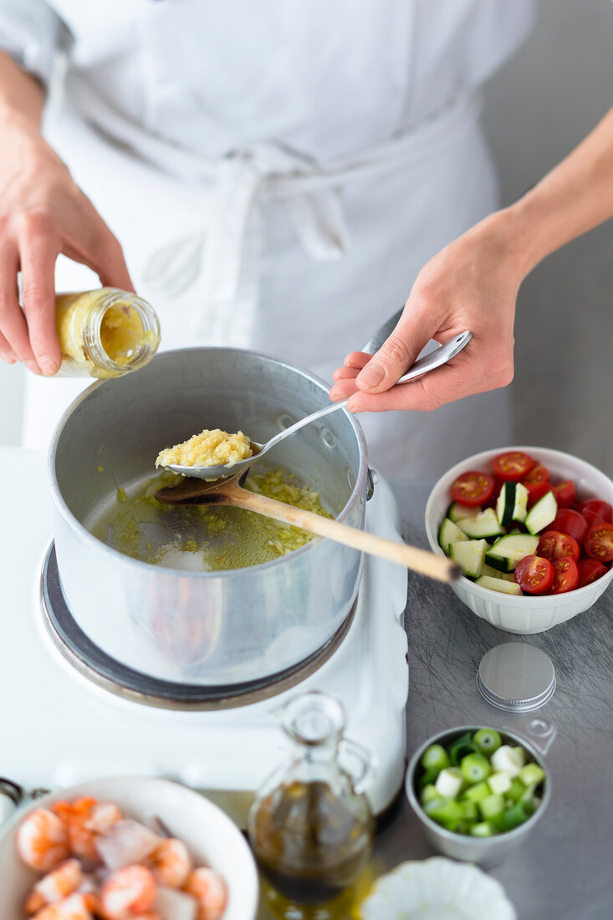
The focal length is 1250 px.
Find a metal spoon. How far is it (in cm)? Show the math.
Location: (322, 412)
Endpoints: (190, 476), (472, 334)
Size in the image = sqrt((472 - 190)^2 + (476 - 334)^2) = 316 px
Real size: about 19.4 cm
Distance from the camera = focal length * real size / size in the image = 1250 * 19.4 / 316 = 76.7 cm
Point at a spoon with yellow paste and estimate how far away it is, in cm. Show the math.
Location: (244, 450)
Endpoints: (155, 463), (470, 337)
Size in the image = sqrt((470 - 155)^2 + (463 - 337)^2) = 339 px
Real size: about 21.3 cm
Distance from the camera = focal length * real size / size in the image = 1250 * 21.3 / 339 = 78.5 cm
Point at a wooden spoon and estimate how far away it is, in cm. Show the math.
Location: (308, 523)
Endpoints: (155, 493), (459, 572)
Size in the image = sqrt((459 - 155)^2 + (572 - 493)^2) = 314 px
Real size: about 17.4 cm
Distance from the camera = focal length * real size / size in the image = 1250 * 17.4 / 314 = 69.3 cm
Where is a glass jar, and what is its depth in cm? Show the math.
Location: (105, 332)
Endpoints: (57, 332), (159, 332)
Size in the image = 159 - 57 = 102 px
Real size: about 6.3 cm
Distance from the camera = focal length * real size / size in the image = 1250 * 6.3 / 102 = 77.2 cm
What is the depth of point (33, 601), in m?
0.750
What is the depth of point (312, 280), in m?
1.077
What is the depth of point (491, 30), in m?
1.012
